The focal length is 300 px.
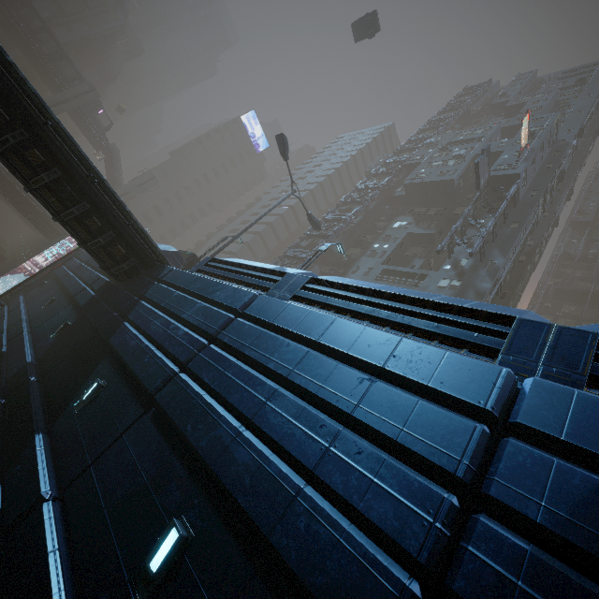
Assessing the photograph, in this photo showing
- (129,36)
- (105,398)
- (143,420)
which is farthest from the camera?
(129,36)

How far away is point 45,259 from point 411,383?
35.6 meters

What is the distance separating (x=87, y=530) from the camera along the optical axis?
5.04 meters

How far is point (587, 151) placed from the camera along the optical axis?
4288cm

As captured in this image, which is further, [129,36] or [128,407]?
[129,36]

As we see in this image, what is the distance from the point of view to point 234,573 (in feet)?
12.3

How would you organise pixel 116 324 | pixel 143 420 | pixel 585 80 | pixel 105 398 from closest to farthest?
pixel 143 420, pixel 105 398, pixel 116 324, pixel 585 80

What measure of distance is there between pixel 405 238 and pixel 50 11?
67.6 metres

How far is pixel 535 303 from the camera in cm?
4925

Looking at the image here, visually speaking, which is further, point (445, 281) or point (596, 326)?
point (445, 281)

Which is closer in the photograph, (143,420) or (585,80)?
(143,420)

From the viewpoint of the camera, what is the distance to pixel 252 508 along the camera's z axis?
4047 millimetres

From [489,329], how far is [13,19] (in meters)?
67.2

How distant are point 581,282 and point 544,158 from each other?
2730 centimetres

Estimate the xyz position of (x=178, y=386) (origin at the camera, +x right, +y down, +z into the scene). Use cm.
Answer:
(-267, 191, 661)

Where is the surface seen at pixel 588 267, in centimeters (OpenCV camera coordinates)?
(4872, -545, 5053)

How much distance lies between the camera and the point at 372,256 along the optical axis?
3331 centimetres

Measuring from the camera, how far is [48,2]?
159 feet

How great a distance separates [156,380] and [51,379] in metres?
5.40

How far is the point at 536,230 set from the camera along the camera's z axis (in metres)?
34.8

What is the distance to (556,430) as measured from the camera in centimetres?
338

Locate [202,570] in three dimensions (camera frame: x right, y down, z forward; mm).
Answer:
(-1268, 3548, 3922)

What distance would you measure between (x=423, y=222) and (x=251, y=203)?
4351cm
